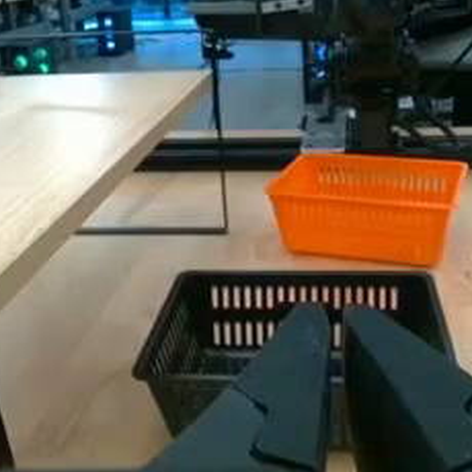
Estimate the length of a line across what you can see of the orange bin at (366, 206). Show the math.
True size: about 14.4 cm
Edge pixels: (270, 197), (450, 215)
Apparent size = sqrt((450 - 270)^2 + (215 - 197)^2) = 181 px
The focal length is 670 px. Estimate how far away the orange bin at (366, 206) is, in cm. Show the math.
Depth = focal length * true size / apparent size = 670 * 14.4 / 181 = 53.3 cm
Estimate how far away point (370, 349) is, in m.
0.087
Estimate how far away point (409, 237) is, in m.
0.531
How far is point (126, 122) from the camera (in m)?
0.412
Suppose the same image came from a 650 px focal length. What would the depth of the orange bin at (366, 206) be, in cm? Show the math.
Depth = focal length * true size / apparent size = 650 * 14.4 / 181 = 51.7 cm
